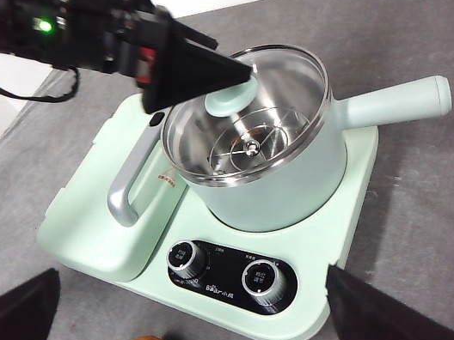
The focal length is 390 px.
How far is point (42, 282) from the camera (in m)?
0.111
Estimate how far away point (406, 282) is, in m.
0.339
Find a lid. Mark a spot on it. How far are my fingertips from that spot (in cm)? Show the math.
Where the fingertips would meet: pixel (195, 279), depth ≈ 12.3 cm
Lid: pixel (229, 136), depth ≈ 36.9 cm
Forward = object depth - fingertip depth = 36.9 - 12.3 = 24.6 cm
Right of the fingertips ≈ 3.4 cm
Down from the fingertips ≈ -7.8 cm
Straight-line distance = √(forward² + right² + down²) = √(24.6² + 3.4² + (-7.8)²) = 26.0 cm
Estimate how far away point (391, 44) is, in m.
0.504
